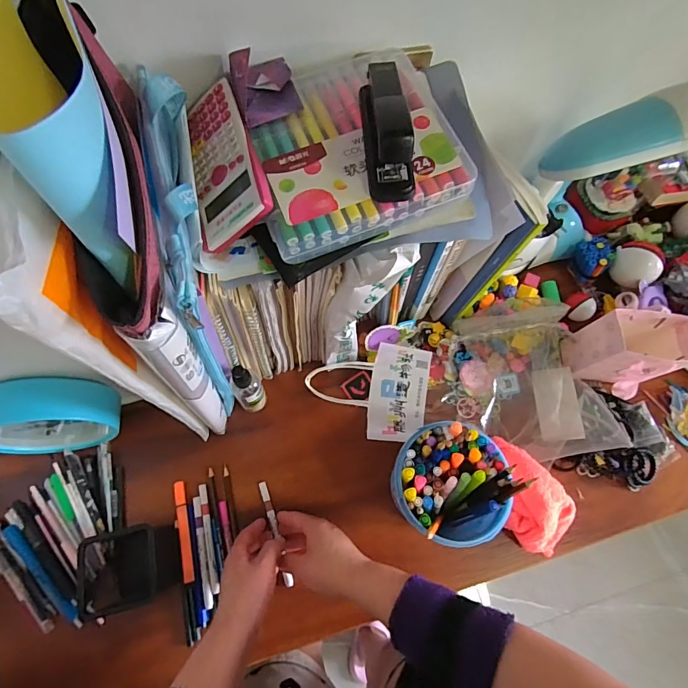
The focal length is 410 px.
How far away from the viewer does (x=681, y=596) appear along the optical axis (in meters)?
1.707

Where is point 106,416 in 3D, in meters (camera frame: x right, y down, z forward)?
(-0.308, 0.095, 0.528)

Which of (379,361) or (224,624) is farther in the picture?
(379,361)

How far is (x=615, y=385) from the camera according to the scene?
24.02 inches

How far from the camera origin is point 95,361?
0.961 ft

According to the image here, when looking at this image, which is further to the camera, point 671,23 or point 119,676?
point 671,23

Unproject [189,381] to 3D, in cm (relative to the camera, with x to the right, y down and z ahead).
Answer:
(-14.1, 3.4, 37.2)

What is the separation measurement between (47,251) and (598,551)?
1.569 m

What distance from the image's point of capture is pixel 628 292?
0.650 meters

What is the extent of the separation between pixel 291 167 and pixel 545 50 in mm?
428

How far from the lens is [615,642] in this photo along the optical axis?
1.214 meters

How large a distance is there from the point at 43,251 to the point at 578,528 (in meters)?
0.662

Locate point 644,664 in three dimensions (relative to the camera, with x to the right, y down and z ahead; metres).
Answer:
(0.884, 0.944, 1.197)

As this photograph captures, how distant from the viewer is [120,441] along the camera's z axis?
0.568 meters

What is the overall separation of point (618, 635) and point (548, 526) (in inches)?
43.35

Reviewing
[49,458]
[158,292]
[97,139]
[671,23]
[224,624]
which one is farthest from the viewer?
[671,23]

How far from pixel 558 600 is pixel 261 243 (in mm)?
1408

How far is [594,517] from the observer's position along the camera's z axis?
0.564 metres

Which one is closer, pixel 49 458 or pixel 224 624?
pixel 224 624

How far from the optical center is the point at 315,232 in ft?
1.157

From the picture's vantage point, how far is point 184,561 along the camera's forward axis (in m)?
0.515

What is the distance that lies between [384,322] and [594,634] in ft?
4.202

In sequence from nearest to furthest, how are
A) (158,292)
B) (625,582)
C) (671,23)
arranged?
1. (158,292)
2. (671,23)
3. (625,582)
